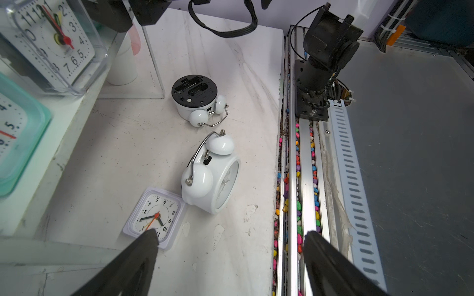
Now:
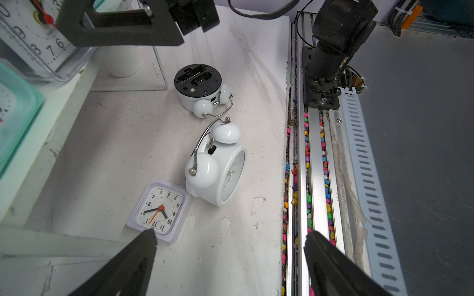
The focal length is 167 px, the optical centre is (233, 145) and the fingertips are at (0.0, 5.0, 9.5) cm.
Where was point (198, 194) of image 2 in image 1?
[194, 202]
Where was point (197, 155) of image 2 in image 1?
[193, 166]
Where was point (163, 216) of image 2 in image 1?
[159, 223]
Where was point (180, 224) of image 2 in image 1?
[175, 231]
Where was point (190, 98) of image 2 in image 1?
[186, 108]
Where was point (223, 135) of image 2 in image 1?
[218, 147]
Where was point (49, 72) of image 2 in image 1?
[67, 87]
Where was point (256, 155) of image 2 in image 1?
[249, 163]
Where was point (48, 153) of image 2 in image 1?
[55, 167]
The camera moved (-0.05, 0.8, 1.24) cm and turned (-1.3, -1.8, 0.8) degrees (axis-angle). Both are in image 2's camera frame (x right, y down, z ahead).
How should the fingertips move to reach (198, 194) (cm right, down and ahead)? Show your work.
In image 1: (194, 202)
Lens distortion: small
With the camera's turn undone = (194, 202) rotated by (1.3, 1.8, -0.8) degrees = (201, 198)
Disparity in y = 198 - 194 = 4 px, too small to triangulate
Estimated depth ~ 19.6 cm
Right of the camera ~ -4.1 cm
Down from the camera ~ 5.4 cm
Offset = (right, down, depth) - fingertips = (-4.1, 5.4, 19.6) - (0.0, 5.0, 9.5) = (-4.1, 0.4, 10.1) cm
Between the fingers? no
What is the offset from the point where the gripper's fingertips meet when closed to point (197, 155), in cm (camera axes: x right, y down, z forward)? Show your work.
In image 1: (193, 166)
Lens distortion: small
With the camera's turn undone = (193, 166) rotated by (1.3, 1.8, -0.8) degrees = (199, 163)
Disparity in y = 163 - 155 = 8 px, too small to triangulate
Estimated depth ~ 17.2 cm
Right of the camera = (x - centre x) * depth / focal length = (197 - 233) * 17.2 / 167 = -3.7 cm
Down from the camera = (y - centre y) * depth / focal length = (155 - 145) * 17.2 / 167 = 1.0 cm
Offset = (right, down, depth) - fingertips = (-3.7, 1.0, 17.2) - (0.0, 5.0, 9.5) = (-3.7, -4.0, 7.7) cm
Between the fingers? no
